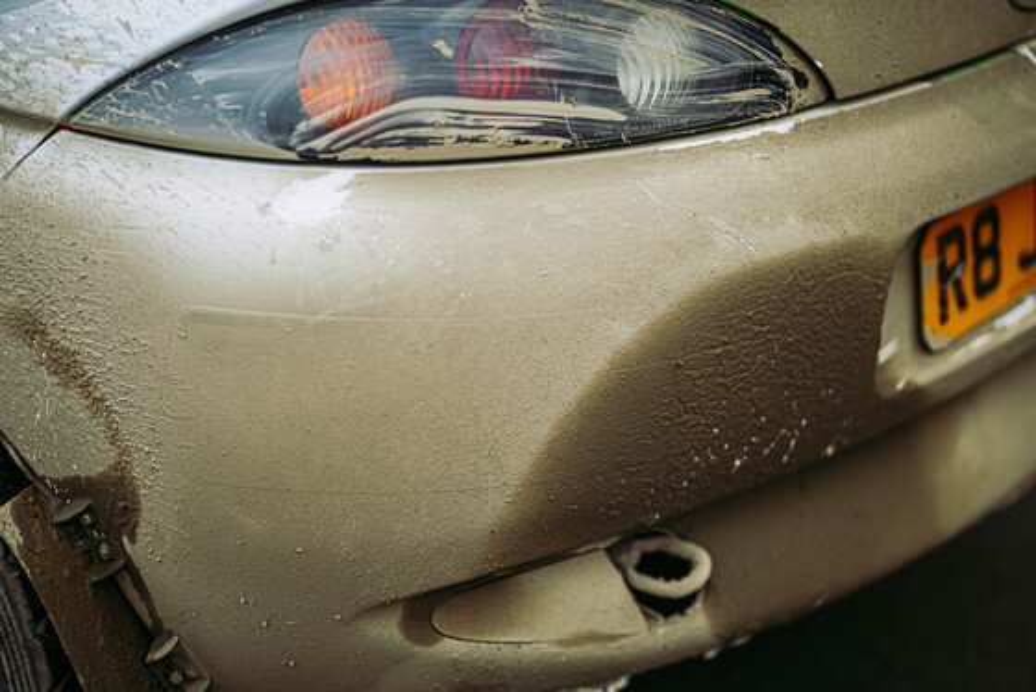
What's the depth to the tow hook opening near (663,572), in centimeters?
About 115.7 centimeters
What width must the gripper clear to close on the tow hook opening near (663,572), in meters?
About 0.080 meters
